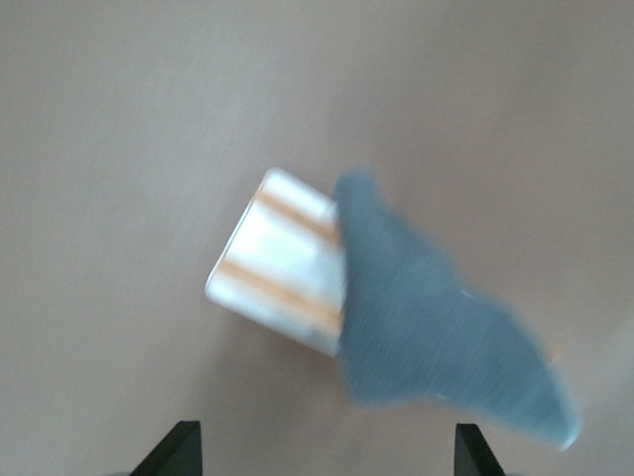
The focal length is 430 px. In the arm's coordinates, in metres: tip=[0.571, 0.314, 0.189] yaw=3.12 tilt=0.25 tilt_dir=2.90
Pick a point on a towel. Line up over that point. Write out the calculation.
Towel: pixel (432, 330)
Spot straight below the gripper: (289, 315)
Error right in the picture ≈ 0.092 m
Error up in the picture ≈ 0.000 m
Picture right, in the arm's axes = (cos(yaw), sin(yaw)) = (cos(3.12), sin(3.12)) = (-1.000, 0.022)
Picture up, in the arm's axes = (-sin(yaw), cos(yaw)) = (-0.022, -1.000)
Move = error right × picture right + error up × picture up = 0.092 × (-1.000, 0.022) + 0.000 × (-0.022, -1.000) = (-0.092, 0.002) m
Target = tip + move = (0.571, 0.314) + (-0.092, 0.002) = (0.479, 0.316) m
Distance to move = √((-0.092)² + 0.002²) = 0.092 m
Lined up before moving (within 0.02 m)? 0.092 ≥ 0.02, so no
